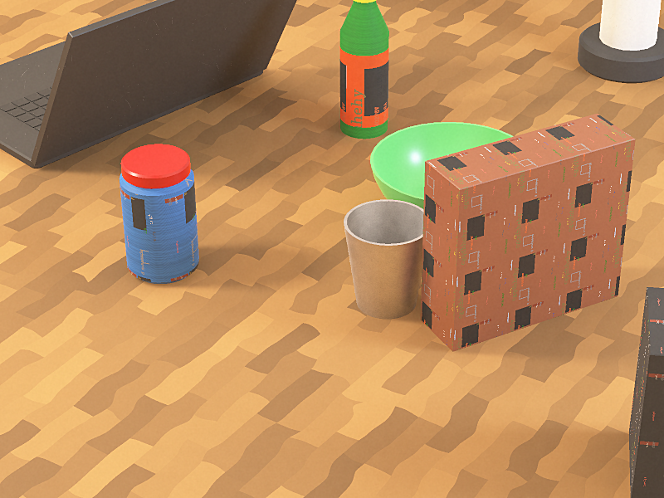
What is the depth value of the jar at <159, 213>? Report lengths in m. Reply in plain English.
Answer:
The image puts the jar at <159, 213> at a depth of 1.55 meters.
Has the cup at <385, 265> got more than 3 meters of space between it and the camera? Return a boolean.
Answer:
False
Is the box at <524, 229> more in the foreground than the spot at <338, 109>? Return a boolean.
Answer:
True
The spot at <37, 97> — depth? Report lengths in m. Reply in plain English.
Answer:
In camera coordinates, the spot at <37, 97> has a depth of 1.93 meters.
